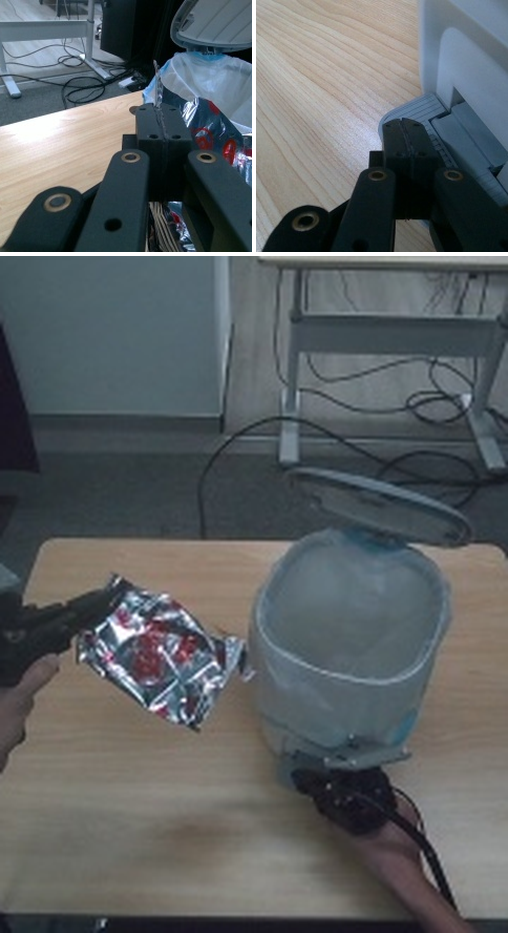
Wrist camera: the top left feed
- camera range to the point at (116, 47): 2.16 m.
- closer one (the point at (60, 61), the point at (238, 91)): The point at (238, 91).
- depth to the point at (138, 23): 1.83 m.
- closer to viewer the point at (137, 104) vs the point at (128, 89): The point at (137, 104).
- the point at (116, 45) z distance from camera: 2.15 m.
